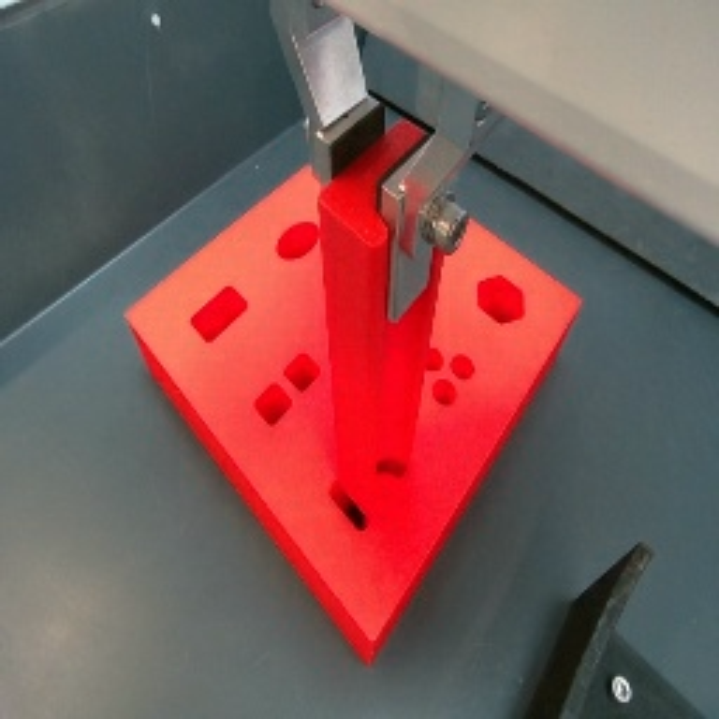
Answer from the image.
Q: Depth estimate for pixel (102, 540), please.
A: Pixel (102, 540) sits about 27.4 cm away.
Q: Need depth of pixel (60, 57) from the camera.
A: The depth is 32.5 cm.
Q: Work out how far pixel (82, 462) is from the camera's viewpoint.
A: It's about 30.0 cm away.
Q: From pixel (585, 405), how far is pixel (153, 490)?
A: Roughly 31.2 cm in a straight line.
